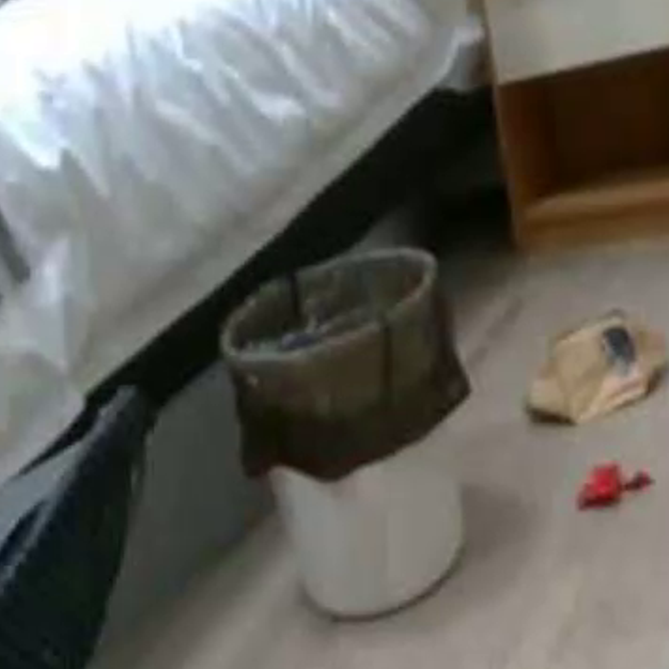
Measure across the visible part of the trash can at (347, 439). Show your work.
Physical size ≈ 22.3 cm
Edge pixels: (246, 466), (449, 412)
Size in pixels = sqrt((449 - 246)^2 + (466 - 412)^2) = 210 px
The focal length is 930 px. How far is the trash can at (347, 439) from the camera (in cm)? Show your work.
Depth = focal length * physical size / size in pixels = 930 * 22.3 / 210 = 98.8 cm
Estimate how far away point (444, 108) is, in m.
1.74
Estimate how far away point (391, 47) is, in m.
1.51
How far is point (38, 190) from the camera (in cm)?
94.9
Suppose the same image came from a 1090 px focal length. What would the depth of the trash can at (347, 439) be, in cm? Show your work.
Depth = focal length * physical size / size in pixels = 1090 * 22.3 / 210 = 115.7 cm
